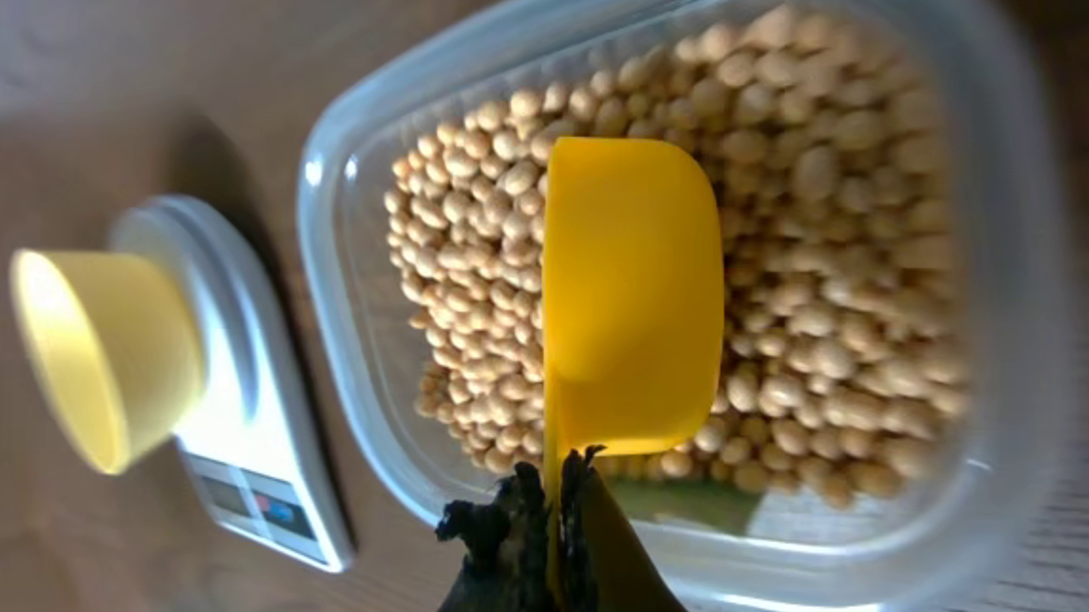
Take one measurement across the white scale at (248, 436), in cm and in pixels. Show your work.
Actual size ≈ 21.9 cm
Edges: (168, 199), (290, 555)
Size in pixels = √((290 - 168)² + (555 - 199)²) = 376 px
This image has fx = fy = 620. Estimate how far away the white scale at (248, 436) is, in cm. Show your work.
Depth = focal length × actual size / size in pixels = 620 × 21.9 / 376 = 36.1 cm
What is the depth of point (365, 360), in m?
0.178
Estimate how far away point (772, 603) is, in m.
0.112
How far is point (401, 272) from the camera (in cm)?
18.3
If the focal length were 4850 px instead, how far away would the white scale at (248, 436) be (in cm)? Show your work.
Depth = focal length × actual size / size in pixels = 4850 × 21.9 / 376 = 282.5 cm
